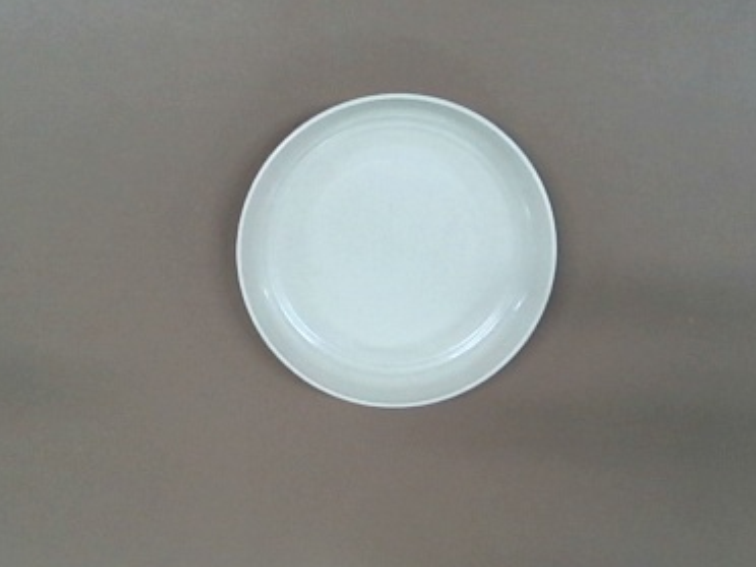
the bare beige plate width across (cm):
20.0
camera-to-bare beige plate distance (cm):
50.9
